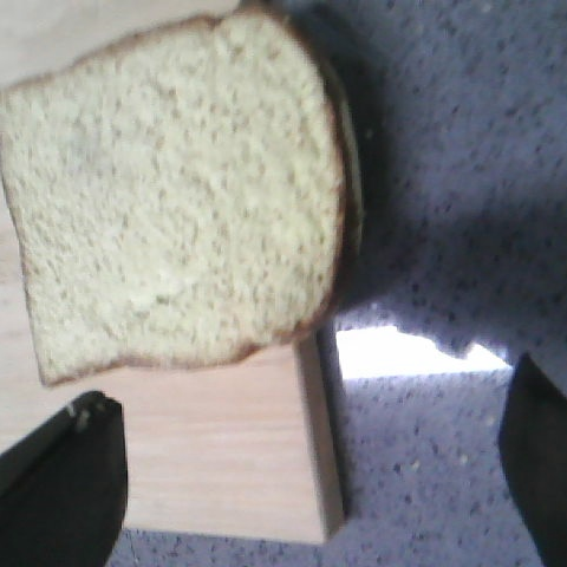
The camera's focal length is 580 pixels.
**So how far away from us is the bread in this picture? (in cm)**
19.6 cm

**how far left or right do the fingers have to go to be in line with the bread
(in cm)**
left: 4.4 cm

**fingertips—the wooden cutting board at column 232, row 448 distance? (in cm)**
11.0 cm

